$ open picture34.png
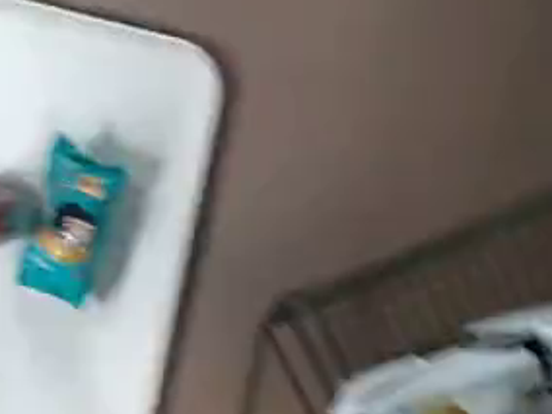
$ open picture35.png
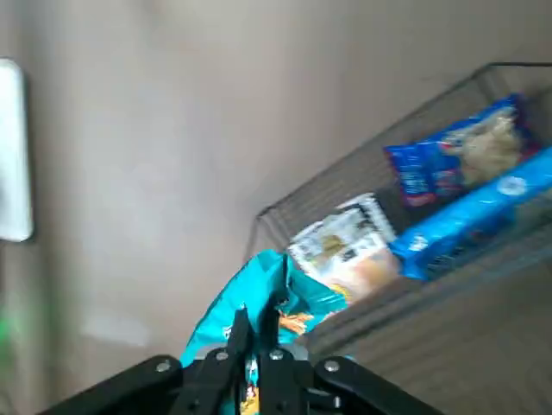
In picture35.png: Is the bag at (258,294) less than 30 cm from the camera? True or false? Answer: true
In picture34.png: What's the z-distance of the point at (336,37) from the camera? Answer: about 49.4 cm
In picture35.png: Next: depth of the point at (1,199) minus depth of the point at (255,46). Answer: about 17.7 cm
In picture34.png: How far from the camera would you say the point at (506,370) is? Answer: about 43.8 cm
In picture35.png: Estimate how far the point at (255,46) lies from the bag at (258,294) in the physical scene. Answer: about 51.7 cm
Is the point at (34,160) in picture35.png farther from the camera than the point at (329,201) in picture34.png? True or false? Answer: true
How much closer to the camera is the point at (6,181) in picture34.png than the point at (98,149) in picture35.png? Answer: 10.1 cm
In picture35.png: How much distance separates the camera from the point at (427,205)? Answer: about 51.0 cm
